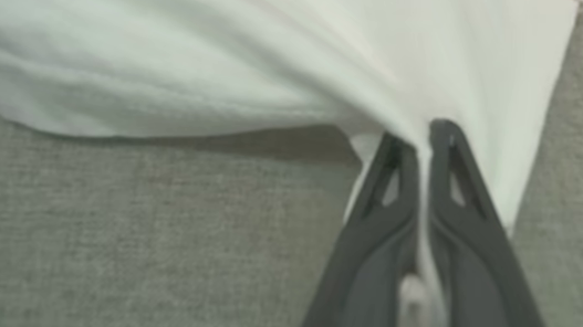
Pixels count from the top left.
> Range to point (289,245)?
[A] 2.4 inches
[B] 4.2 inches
[B] 4.2 inches
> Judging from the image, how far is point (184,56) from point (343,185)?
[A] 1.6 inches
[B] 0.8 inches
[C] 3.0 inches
[A] 1.6 inches
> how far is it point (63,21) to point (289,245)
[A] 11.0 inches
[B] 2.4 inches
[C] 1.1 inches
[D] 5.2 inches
[B] 2.4 inches
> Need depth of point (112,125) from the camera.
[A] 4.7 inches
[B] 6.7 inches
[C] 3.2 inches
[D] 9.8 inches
[A] 4.7 inches
